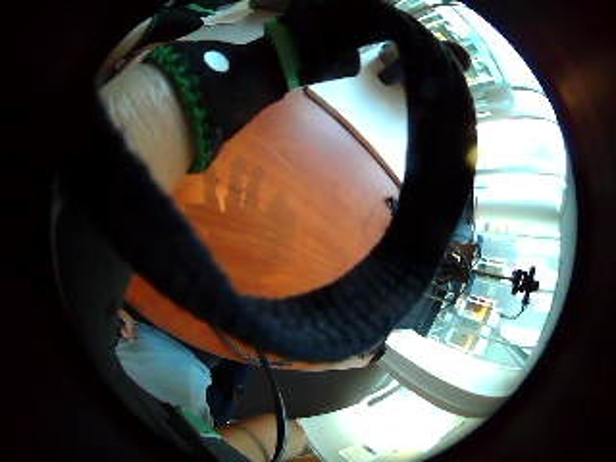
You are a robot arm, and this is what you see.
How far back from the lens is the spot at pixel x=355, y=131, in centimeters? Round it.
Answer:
32 centimeters
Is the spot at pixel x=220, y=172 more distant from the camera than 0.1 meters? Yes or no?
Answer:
yes
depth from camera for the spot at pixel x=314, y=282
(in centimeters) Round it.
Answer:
29 centimeters
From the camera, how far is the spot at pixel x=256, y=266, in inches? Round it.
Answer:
10 inches
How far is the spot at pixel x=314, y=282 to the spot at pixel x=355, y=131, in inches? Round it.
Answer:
15 inches
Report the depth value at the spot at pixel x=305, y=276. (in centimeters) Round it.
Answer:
28 centimeters
